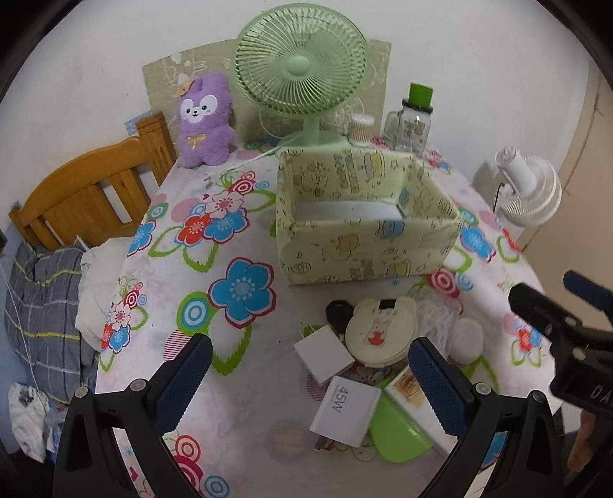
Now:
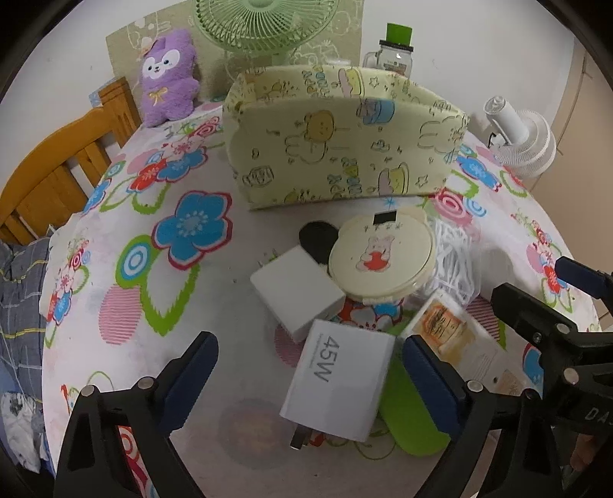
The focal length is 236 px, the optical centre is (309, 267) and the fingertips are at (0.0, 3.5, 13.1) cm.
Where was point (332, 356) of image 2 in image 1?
[343, 398]
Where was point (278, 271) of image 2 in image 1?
[313, 343]
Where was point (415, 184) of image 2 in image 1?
[415, 270]
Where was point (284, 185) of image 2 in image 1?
[317, 273]
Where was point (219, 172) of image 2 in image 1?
[261, 241]
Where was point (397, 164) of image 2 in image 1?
[402, 260]
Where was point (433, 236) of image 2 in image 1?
[416, 324]
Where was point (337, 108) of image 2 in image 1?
[361, 231]
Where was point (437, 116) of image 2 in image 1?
[437, 228]
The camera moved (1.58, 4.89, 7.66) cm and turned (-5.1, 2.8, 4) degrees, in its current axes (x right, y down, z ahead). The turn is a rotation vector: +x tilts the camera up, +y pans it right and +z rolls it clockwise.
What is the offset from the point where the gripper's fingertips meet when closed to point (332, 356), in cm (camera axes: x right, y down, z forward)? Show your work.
Match in image 1: (343, 398)
Lens distortion: too large to triangulate
Depth ≈ 11.0 cm
Right of the camera ≈ 1.1 cm
Down from the camera ≈ 4.4 cm
From the fingertips = (right, down, depth) − fingertips = (1.1, 4.4, 11.0) − (0.0, 3.5, 13.1) = (1.1, 0.9, -2.1) cm
Between the fingers? yes
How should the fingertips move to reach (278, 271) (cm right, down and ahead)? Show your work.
Match in image 1: (313, 343)
Lens distortion: too large to triangulate
Depth ≈ 14.2 cm
Right of the camera = (x − centre x) × depth / focal length = (278 − 309) × 14.2 / 236 = -1.9 cm
Down from the camera = (y − centre y) × depth / focal length = (271 − 267) × 14.2 / 236 = 0.2 cm
From the fingertips = (right, down, depth) − fingertips = (-1.9, 0.2, 14.2) − (0.0, 3.5, 13.1) = (-1.9, -3.3, 1.1) cm
Between the fingers? no
